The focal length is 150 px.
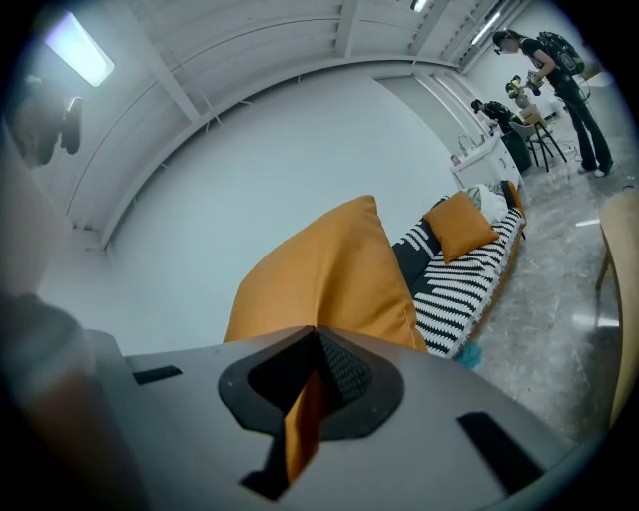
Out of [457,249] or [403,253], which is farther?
[403,253]

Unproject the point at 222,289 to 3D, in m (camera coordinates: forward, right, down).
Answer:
(1.077, -0.777, 0.298)

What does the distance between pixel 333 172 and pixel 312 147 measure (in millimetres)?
315

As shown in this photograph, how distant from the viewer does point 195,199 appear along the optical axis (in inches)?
43.10

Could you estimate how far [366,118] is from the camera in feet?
3.985

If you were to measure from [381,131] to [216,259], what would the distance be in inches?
76.58

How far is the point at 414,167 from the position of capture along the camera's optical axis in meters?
1.212

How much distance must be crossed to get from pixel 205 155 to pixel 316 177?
1.136 metres

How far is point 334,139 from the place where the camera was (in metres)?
1.181

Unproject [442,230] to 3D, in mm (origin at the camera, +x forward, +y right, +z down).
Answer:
(900, 883, -163)

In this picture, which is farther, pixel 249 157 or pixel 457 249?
pixel 249 157

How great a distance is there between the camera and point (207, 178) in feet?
3.634

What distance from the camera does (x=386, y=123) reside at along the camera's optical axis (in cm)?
122.5

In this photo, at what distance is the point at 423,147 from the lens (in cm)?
123.5

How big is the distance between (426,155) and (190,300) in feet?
8.818

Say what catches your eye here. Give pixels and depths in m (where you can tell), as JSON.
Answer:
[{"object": "pillow", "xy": [319, 269]}, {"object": "seat", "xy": [458, 288], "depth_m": 0.623}]

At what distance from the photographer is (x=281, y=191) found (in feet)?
3.724
